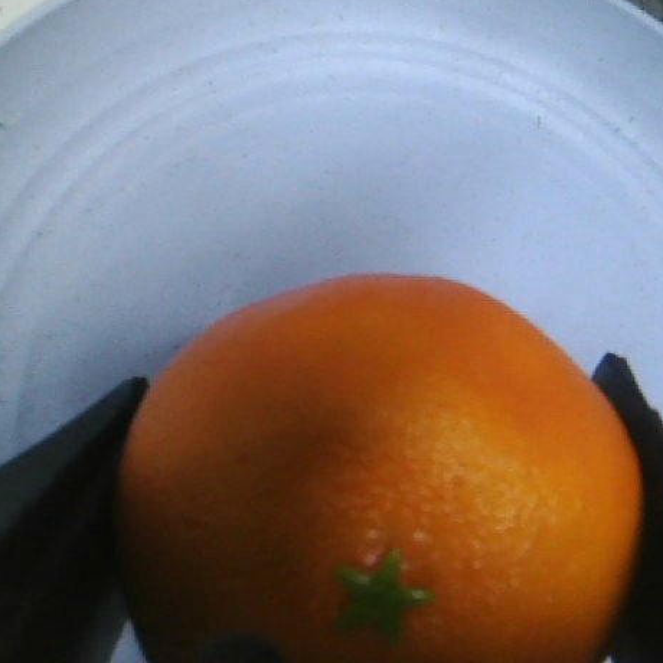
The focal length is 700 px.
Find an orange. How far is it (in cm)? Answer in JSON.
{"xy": [368, 438], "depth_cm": 7.8}
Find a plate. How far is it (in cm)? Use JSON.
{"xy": [179, 147], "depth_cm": 17.4}
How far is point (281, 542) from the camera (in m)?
0.074
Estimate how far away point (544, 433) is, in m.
0.084
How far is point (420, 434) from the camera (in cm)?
7.9
